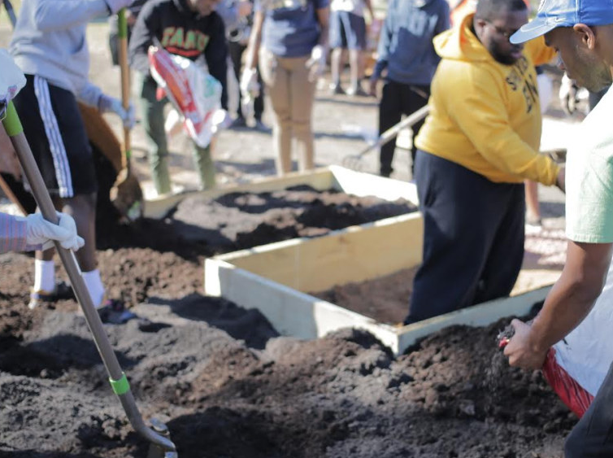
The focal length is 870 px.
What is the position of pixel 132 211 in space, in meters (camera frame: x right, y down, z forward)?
(-1.23, -0.12, 6.23)

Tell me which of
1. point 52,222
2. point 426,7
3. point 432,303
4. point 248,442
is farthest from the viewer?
point 426,7

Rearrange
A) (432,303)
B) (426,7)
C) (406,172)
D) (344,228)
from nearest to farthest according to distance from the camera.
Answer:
(432,303), (344,228), (426,7), (406,172)

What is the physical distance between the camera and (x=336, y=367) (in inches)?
164

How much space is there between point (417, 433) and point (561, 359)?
2.79 feet

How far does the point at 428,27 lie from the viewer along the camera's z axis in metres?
7.66

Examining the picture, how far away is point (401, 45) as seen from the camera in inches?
303

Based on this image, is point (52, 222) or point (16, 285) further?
point (16, 285)

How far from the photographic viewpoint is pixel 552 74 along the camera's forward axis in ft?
57.5

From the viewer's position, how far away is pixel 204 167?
7250 millimetres

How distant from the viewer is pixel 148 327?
468 centimetres

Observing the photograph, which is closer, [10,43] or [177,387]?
[177,387]

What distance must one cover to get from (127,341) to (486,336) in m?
1.82

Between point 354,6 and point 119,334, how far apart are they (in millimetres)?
9538

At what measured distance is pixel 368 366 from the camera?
13.4 feet

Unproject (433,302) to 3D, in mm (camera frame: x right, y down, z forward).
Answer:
(667, 383, 4568)

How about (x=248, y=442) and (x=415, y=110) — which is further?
(x=415, y=110)

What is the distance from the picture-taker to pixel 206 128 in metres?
6.61

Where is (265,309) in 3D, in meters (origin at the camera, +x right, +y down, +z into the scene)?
(-0.23, 0.46, 5.00)

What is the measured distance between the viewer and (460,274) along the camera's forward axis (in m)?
4.50

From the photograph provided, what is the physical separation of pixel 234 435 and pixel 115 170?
307cm

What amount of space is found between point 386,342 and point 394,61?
4024 millimetres

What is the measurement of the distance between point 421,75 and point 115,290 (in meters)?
3.59
